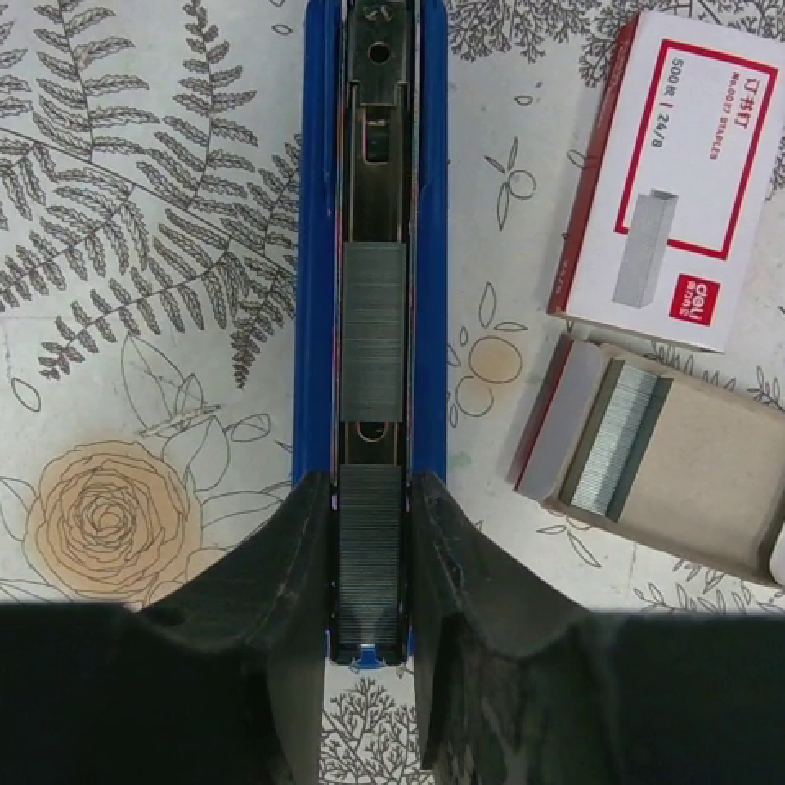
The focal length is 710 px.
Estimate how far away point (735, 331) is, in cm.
17.0
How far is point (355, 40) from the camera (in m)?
0.135
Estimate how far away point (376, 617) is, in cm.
13.2
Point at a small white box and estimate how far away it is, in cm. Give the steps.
Pixel: (702, 77)
Edge pixels: (588, 157), (762, 202)
Span in the image = sqrt((762 - 588)^2 + (202 - 157)^2) = 180 px
Real span ≈ 4.0 cm
Distance = focal length * real span / span in the image = 710 * 4.0 / 180 = 15.8 cm
